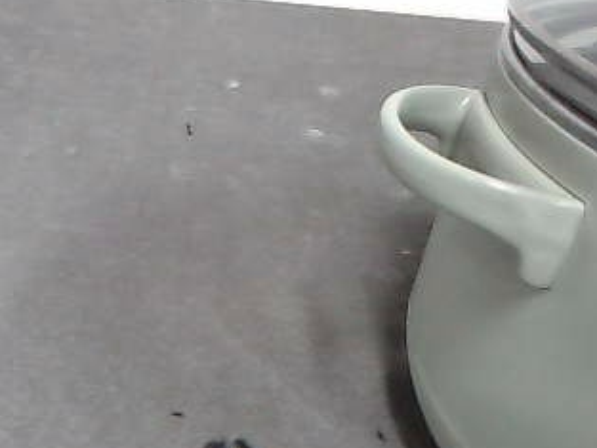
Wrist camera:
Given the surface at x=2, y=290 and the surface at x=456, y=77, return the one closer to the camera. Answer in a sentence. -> In the depth comparison of the surface at x=2, y=290 and the surface at x=456, y=77, the closer one is the surface at x=2, y=290.
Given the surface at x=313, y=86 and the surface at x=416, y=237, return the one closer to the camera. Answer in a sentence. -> In the depth comparison of the surface at x=313, y=86 and the surface at x=416, y=237, the closer one is the surface at x=416, y=237.
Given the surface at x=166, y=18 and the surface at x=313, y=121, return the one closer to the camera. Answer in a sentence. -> In the depth comparison of the surface at x=166, y=18 and the surface at x=313, y=121, the closer one is the surface at x=313, y=121.
